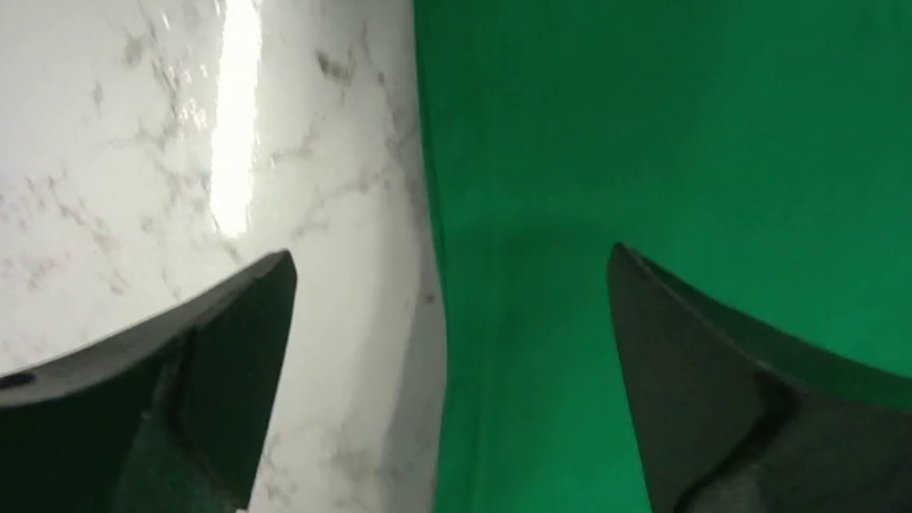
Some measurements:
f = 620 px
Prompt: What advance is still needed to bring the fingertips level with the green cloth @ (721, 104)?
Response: ~0.111 m

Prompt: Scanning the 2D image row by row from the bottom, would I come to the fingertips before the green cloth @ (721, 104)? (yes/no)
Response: yes

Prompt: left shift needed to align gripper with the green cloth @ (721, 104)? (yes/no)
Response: no

